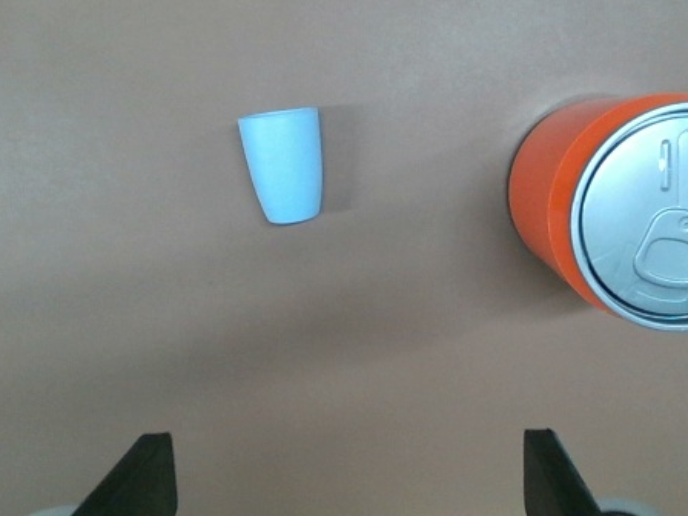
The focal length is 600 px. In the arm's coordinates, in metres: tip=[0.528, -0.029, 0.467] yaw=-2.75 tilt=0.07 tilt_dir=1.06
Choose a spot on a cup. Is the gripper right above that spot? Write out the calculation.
Cup: at (281, 140)
Where the gripper would land: (398, 209)
Gap right in the picture: about -0.105 m
Gap up in the picture: about 0.075 m
Picture right, in the arm's axes = (cos(yaw), sin(yaw)) = (cos(-2.75), sin(-2.75)) = (-0.924, -0.382)
Picture up, in the arm's axes = (-sin(yaw), cos(yaw)) = (0.382, -0.924)
Move = gap right * picture right + gap up * picture up = -0.105 * (-0.924, -0.382) + 0.075 * (0.382, -0.924) = (0.126, -0.029) m
New position = tip + move = (0.528, -0.029) + (0.126, -0.029) = (0.654, -0.058) m
Length of the move = sqrt(0.126^2 + (-0.029)^2) = 0.129 m
Lined up (within 0.02 m)? 0.129 >= 0.02, so no
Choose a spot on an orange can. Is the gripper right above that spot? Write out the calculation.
Orange can: at (659, 201)
Where the gripper would land: (398, 209)
Gap right in the picture: about 0.193 m
Gap up in the picture: about 0.031 m
Picture right, in the arm's axes = (cos(yaw), sin(yaw)) = (cos(-2.75), sin(-2.75)) = (-0.924, -0.382)
Picture up, in the arm's axes = (-sin(yaw), cos(yaw)) = (0.382, -0.924)
Move = gap right * picture right + gap up * picture up = 0.193 * (-0.924, -0.382) + 0.031 * (0.382, -0.924) = (-0.166, -0.102) m
New position = tip + move = (0.528, -0.029) + (-0.166, -0.102) = (0.362, -0.131) m
Length of the move = sqrt((-0.166)^2 + (-0.102)^2) = 0.195 m
Lined up (within 0.02 m)? 0.195 >= 0.02, so no
